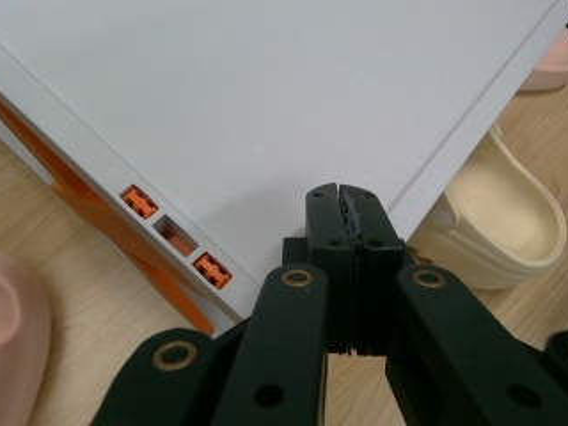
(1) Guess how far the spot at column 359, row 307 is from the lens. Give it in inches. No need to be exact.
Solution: 3 in
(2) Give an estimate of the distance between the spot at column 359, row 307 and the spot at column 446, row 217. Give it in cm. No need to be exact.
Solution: 18 cm
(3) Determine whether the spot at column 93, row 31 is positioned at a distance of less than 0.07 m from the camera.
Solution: No
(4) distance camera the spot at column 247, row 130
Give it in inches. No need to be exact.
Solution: 5 in
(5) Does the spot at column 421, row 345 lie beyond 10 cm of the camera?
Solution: No
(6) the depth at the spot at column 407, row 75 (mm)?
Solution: 137 mm
